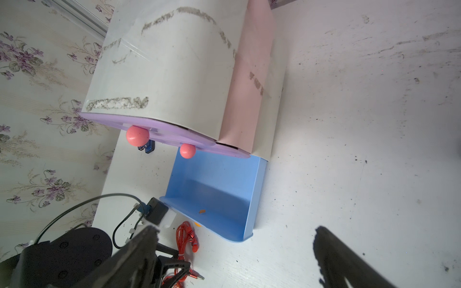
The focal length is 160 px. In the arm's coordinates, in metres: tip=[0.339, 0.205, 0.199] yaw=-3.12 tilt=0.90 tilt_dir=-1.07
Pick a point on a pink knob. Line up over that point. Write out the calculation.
Pink knob: pixel (136, 133)
Spot straight below the gripper: (294, 212)
Gap right in the image ~ -0.120 m
Gap up in the image ~ 0.083 m
Image right, in the arm's axes = (cos(yaw), sin(yaw)) = (cos(-3.12), sin(-3.12)) = (-1.000, -0.022)
Image up, in the arm's axes = (-sin(yaw), cos(yaw)) = (0.022, -1.000)
Move = gap right * image right + gap up * image up = -0.120 * (-1.000, -0.022) + 0.083 * (0.022, -1.000) = (0.122, -0.080) m
Goal = tip + move = (0.339, 0.205) + (0.122, -0.080) = (0.461, 0.125) m
Length of the move = sqrt(0.122**2 + (-0.080)**2) = 0.146 m
Lined up to begin with (within 0.02 m)? 0.146 >= 0.02, so no
